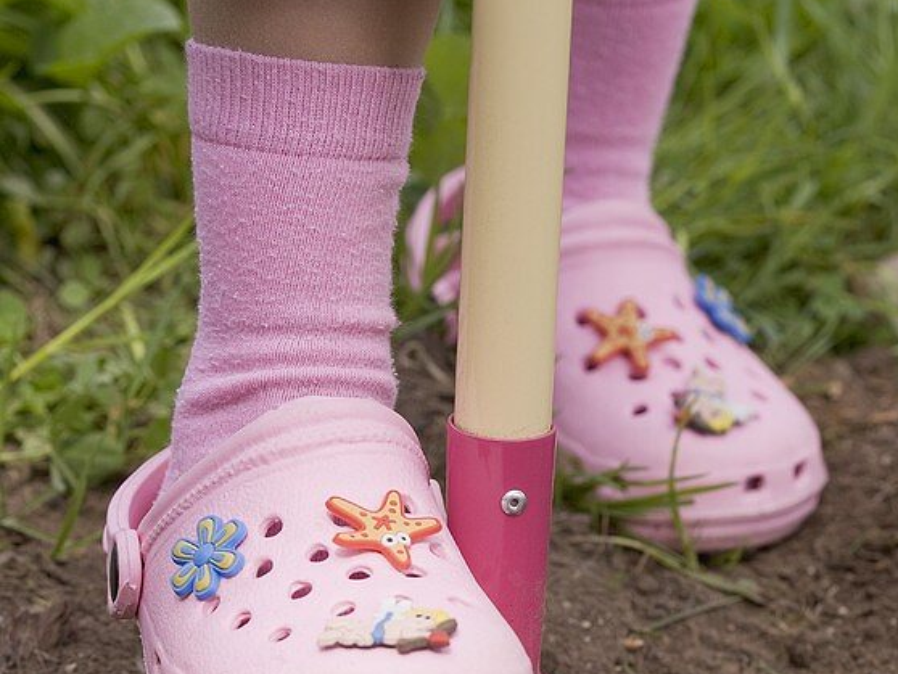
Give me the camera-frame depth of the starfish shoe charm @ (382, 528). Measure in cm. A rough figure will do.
The camera is 75cm from the starfish shoe charm @ (382, 528).
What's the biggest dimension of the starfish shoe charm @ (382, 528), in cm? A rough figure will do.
Best guess, 3cm.
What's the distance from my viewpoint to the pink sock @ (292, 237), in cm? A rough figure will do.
It's 76cm away.
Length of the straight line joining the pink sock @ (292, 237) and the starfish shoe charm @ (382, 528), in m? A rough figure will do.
Roughly 0.08m.
